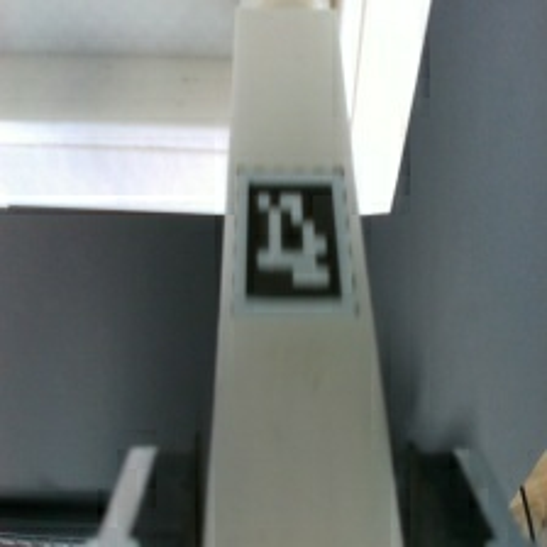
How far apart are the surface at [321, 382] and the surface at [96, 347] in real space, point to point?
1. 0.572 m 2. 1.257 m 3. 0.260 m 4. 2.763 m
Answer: 3.
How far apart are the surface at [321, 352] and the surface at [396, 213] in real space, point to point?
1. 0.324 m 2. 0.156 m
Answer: 2.
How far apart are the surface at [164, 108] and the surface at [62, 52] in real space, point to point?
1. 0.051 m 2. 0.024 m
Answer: 1.
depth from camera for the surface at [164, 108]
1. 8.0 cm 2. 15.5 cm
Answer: 2.
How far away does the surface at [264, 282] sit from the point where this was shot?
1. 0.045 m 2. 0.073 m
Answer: 2.
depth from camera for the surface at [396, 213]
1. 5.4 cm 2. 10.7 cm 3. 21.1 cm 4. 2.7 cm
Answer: 3.
